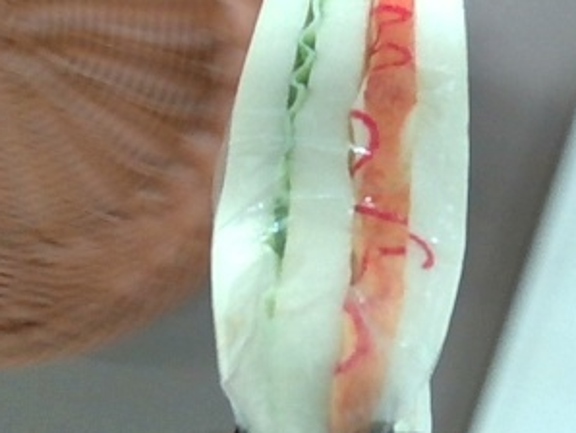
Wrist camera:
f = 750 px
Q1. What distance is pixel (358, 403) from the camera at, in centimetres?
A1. 12.4

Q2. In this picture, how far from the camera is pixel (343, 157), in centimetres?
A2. 13.8

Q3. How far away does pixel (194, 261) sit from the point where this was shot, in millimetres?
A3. 304

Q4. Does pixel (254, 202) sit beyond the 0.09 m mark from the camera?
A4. yep

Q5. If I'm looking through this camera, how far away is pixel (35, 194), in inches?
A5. 14.0

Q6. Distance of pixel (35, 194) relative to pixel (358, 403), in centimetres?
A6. 26.6

